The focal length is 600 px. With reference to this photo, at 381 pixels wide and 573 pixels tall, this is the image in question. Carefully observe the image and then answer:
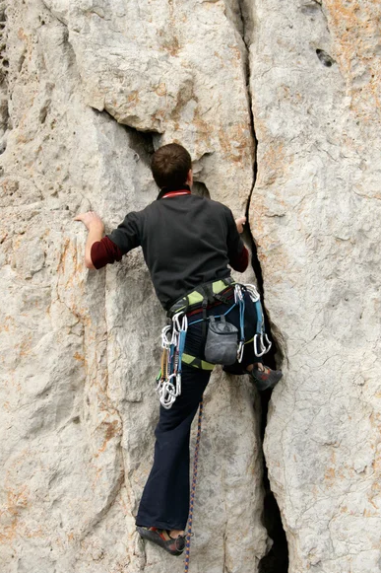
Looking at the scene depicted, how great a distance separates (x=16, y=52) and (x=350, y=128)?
242 cm

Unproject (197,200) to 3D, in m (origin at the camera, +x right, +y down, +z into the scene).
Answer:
(0.04, -0.50, 3.51)

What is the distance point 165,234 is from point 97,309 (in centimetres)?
71

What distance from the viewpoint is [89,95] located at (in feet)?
12.8

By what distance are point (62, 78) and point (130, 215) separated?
4.07 feet

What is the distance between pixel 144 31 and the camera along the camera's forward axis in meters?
4.10

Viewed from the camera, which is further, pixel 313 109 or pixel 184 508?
pixel 313 109

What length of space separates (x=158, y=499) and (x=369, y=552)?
1300mm

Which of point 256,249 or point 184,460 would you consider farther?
point 256,249

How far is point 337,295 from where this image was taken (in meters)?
3.91

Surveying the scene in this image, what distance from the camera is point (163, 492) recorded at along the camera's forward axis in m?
3.44

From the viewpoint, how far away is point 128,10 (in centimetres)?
409

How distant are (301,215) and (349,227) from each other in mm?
323

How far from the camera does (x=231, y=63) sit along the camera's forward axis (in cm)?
415

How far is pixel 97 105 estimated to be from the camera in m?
3.89

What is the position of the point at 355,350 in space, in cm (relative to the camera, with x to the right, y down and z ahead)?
(105, 41, 384)

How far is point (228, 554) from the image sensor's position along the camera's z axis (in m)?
3.90

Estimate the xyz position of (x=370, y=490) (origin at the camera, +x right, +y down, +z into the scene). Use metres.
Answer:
(1.09, 1.23, 3.65)

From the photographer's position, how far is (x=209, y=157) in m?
4.11

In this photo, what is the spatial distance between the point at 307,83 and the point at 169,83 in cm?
96
